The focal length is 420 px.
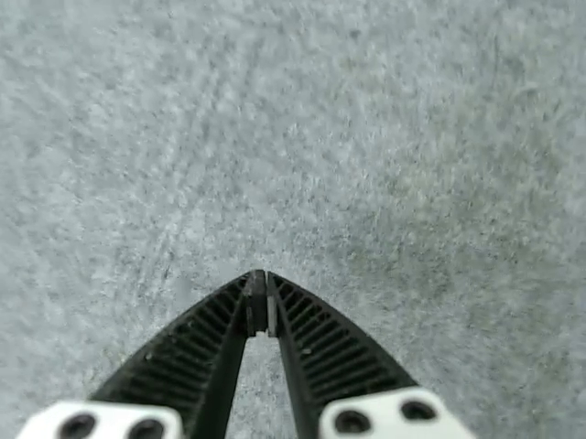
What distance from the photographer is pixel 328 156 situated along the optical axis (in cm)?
18.8

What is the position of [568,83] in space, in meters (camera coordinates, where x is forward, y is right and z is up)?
(0.189, 0.130, 0.059)

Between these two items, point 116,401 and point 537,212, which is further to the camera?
point 537,212

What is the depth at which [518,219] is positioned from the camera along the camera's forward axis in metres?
0.190

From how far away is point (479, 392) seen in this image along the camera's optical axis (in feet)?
0.627

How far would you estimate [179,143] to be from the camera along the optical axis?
18.7 centimetres

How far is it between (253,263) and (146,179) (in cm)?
6.1

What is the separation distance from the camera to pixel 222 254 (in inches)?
7.40

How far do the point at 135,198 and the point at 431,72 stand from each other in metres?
0.144

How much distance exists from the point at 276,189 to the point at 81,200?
8.8cm

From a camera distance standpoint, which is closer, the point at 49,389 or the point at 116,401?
the point at 116,401

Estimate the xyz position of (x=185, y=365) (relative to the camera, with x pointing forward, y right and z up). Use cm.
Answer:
(8.8, -2.0, -3.2)

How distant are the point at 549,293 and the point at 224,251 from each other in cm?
15.0

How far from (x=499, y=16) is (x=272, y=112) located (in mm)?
111

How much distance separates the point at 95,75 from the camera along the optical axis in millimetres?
185

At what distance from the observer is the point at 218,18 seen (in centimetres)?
18.6

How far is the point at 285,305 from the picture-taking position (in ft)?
0.364

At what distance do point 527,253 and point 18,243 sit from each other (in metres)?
0.230

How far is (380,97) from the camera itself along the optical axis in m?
0.188

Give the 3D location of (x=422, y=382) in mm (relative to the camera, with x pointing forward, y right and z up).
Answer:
(191, 64, -77)
